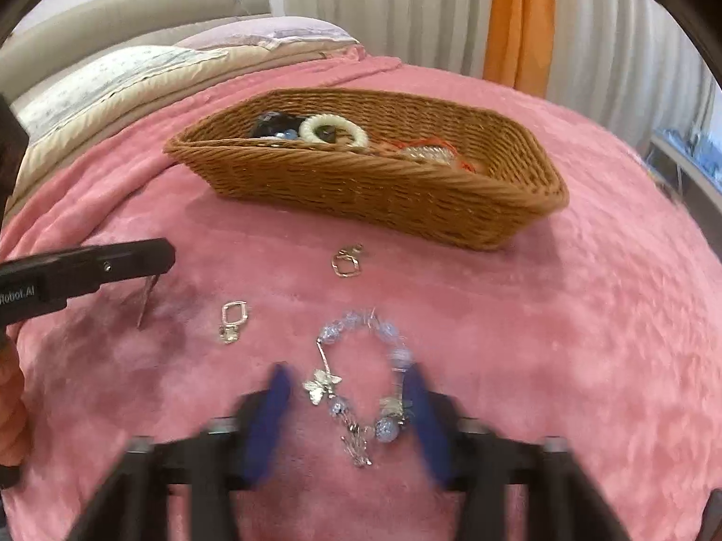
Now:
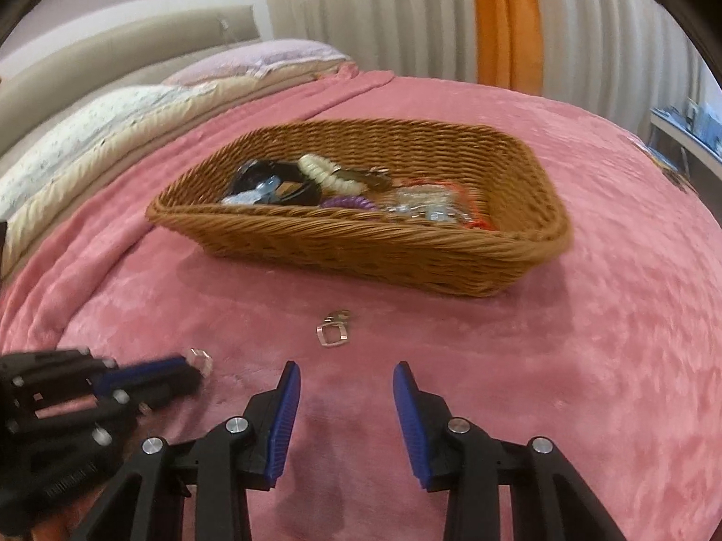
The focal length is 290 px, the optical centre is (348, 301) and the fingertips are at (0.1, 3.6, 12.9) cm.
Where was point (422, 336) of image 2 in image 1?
[431, 276]
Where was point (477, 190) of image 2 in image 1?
[480, 165]
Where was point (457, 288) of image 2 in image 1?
[463, 237]
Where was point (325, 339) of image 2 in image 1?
[338, 269]
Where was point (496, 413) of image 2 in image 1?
[499, 345]
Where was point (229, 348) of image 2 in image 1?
[240, 274]
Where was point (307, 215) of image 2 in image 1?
[330, 149]
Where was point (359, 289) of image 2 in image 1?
[371, 232]
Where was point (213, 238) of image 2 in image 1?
[229, 176]
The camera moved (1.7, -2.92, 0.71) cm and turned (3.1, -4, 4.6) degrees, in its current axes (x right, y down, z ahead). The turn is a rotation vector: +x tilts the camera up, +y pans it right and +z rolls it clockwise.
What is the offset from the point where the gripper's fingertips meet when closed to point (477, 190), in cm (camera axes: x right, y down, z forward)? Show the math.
Match in image 1: (480, 165)
Lens distortion: too large to triangulate
Depth by eye ≈ 23.0 cm
Right of the camera ≈ 11.7 cm
Down from the camera ≈ -10.0 cm
From the fingertips = (right, down, depth) - fingertips = (11.7, -10.0, 23.0) - (0.1, 3.6, 12.9) = (11.6, -13.6, 10.1) cm
If I closed now, would that point be between the fingertips? no
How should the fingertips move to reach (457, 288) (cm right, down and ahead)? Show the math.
Match in image 1: (463, 237)
Lens distortion: too large to triangulate
Depth by eye ≈ 15.5 cm
Right of the camera ≈ 6.1 cm
Down from the camera ≈ -0.7 cm
From the fingertips = (right, down, depth) - fingertips = (6.1, -0.7, 15.5) - (0.1, 3.6, 12.9) = (6.0, -4.3, 2.6) cm
If I closed now, would that point be between the fingertips? no
